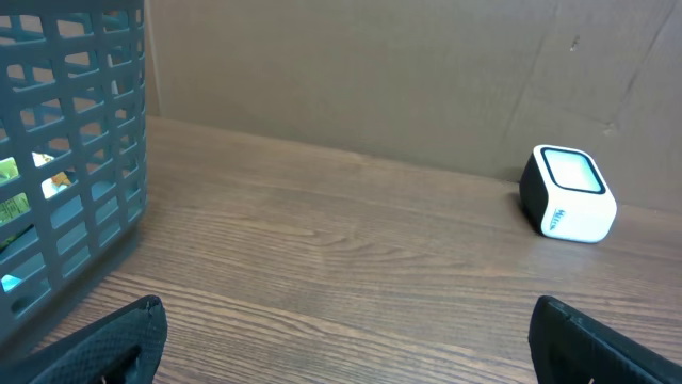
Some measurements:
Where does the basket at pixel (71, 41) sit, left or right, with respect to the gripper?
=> Left, that's it.
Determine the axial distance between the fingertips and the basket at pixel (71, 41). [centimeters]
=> Something like 15.6 cm.
